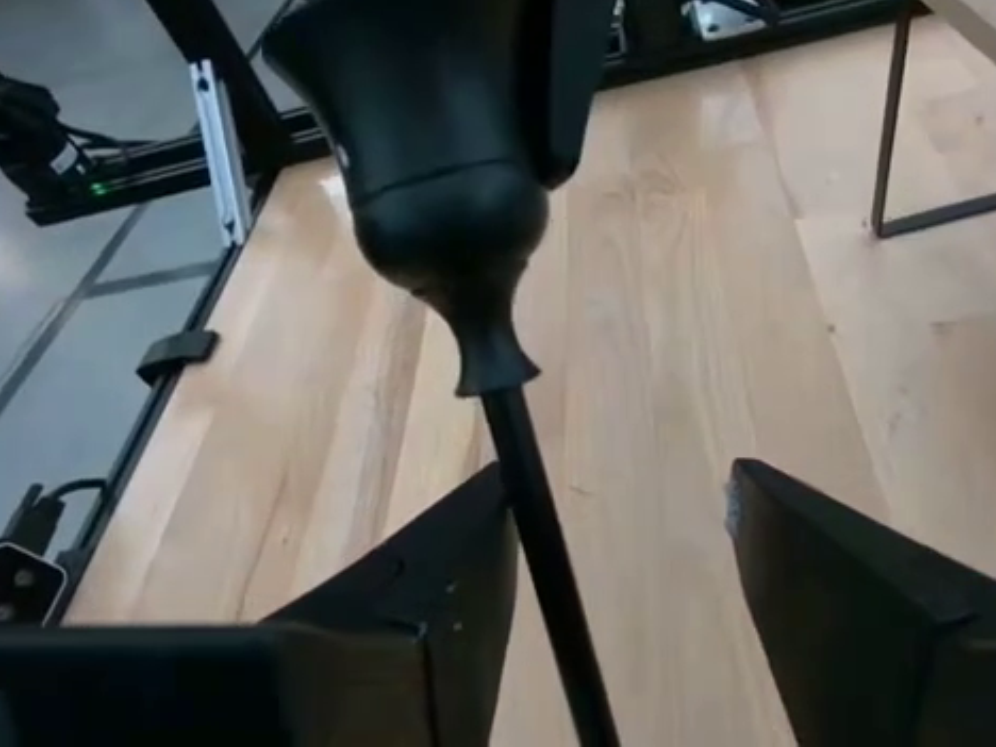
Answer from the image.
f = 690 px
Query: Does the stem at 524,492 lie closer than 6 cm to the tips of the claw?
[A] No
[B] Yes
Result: B
